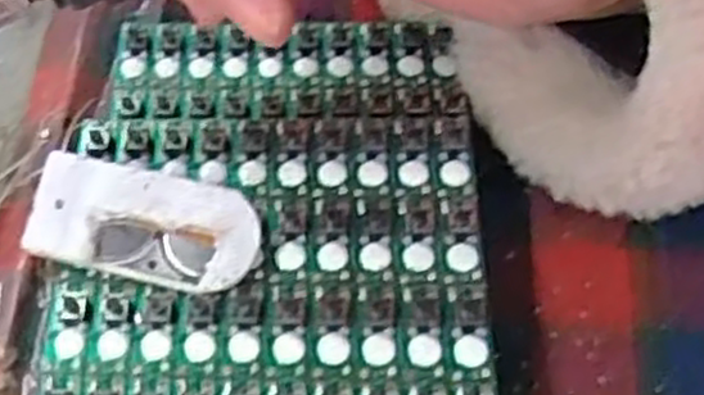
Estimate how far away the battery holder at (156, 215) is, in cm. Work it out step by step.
Edges: (31, 202), (260, 254)
Physical span ~ 5.2 cm
Apparent span = sqrt((260 - 31)**2 + (254 - 202)**2) = 235 px
Focal length ~ 950 px
Distance from the camera = focal length * physical span / apparent span = 950 * 5.2 / 235 = 21.0 cm
